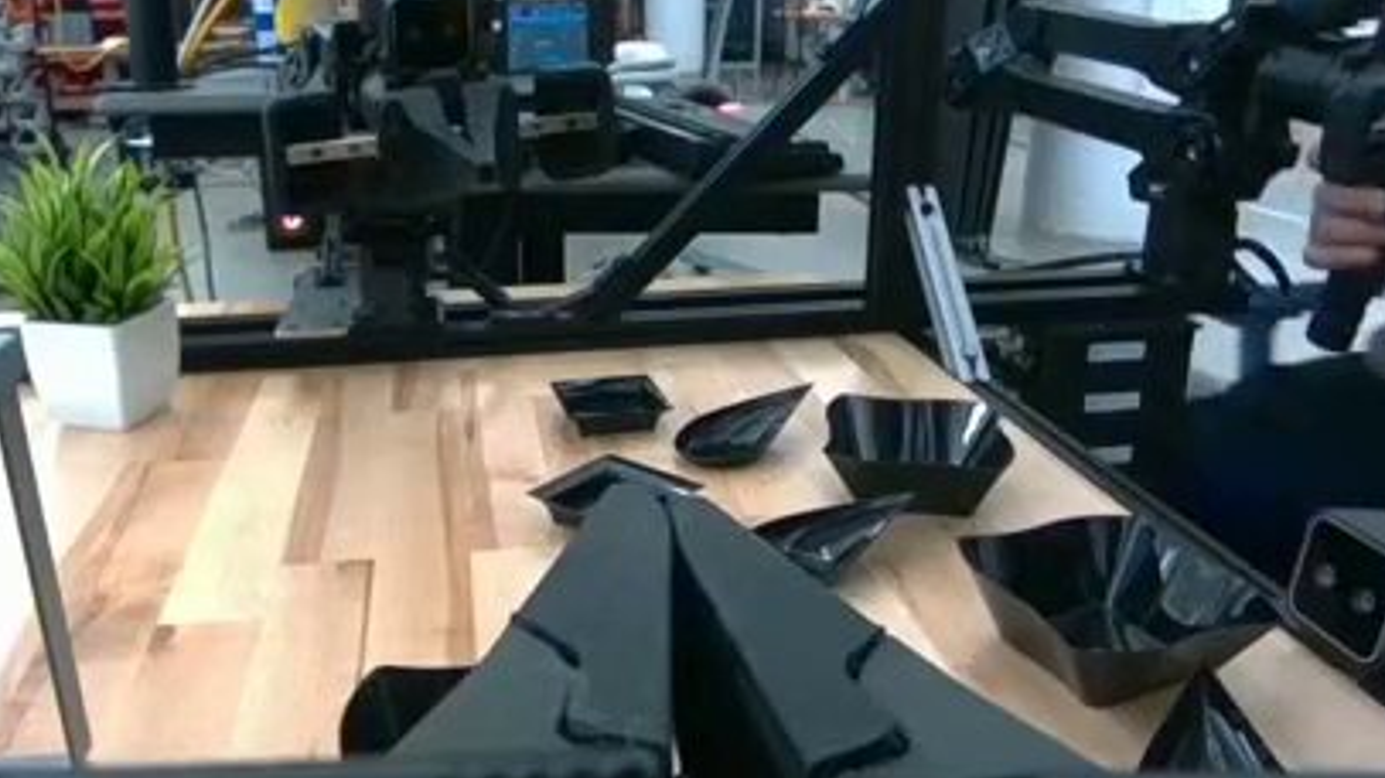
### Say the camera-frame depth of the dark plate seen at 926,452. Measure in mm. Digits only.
578

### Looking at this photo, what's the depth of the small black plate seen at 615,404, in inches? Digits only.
26.2

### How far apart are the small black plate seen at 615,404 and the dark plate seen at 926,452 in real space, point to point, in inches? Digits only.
7.2

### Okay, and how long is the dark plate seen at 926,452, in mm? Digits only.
94

